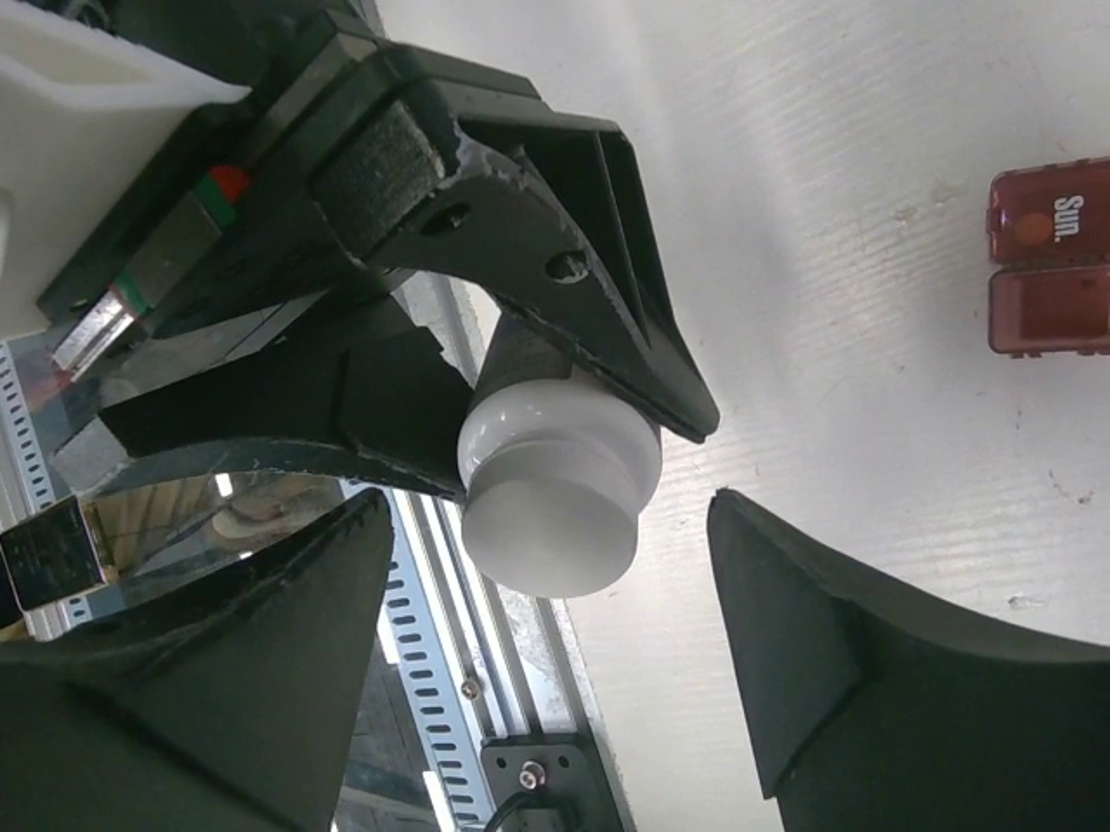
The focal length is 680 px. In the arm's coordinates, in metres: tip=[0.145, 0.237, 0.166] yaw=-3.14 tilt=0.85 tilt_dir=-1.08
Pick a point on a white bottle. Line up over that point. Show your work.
White bottle: at (561, 460)
Where the gripper would land: (726, 413)
Error right in the image ≈ 0.005 m (measured in the arm's xy plane; from this camera angle, the point appears left of the landing spot)
Error up in the image ≈ 0.011 m (measured in the arm's xy plane; from this camera angle, the point appears below the landing spot)
Image right, in the arm's axes = (cos(yaw), sin(yaw)) = (cos(-3.14), sin(-3.14)) = (-1.000, -0.002)
Image up, in the arm's axes = (-sin(yaw), cos(yaw)) = (0.002, -1.000)
Move = error right × image right + error up × image up = 0.005 × (-1.000, -0.002) + 0.011 × (0.002, -1.000) = (-0.005, -0.011) m
Target = tip + move = (0.145, 0.237) + (-0.005, -0.011) = (0.140, 0.226) m
Length of the move = √((-0.005)² + (-0.011)²) = 0.012 m
Lined up to begin with (within 0.02 m)? 0.012 < 0.02, so yes
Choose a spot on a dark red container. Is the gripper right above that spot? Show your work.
Dark red container: at (1050, 212)
Where the gripper would land: (726, 413)
Error right in the image ≈ 0.102 m
Error up in the image ≈ 0.073 m
Image right, in the arm's axes = (cos(yaw), sin(yaw)) = (cos(-3.14), sin(-3.14)) = (-1.000, -0.002)
Image up, in the arm's axes = (-sin(yaw), cos(yaw)) = (0.002, -1.000)
Move = error right × image right + error up × image up = 0.102 × (-1.000, -0.002) + 0.073 × (0.002, -1.000) = (-0.102, -0.073) m
Target = tip + move = (0.145, 0.237) + (-0.102, -0.073) = (0.043, 0.164) m
Length of the move = √((-0.102)² + (-0.073)²) = 0.125 m
Lined up (within 0.02 m)? 0.125 ≥ 0.02, so no
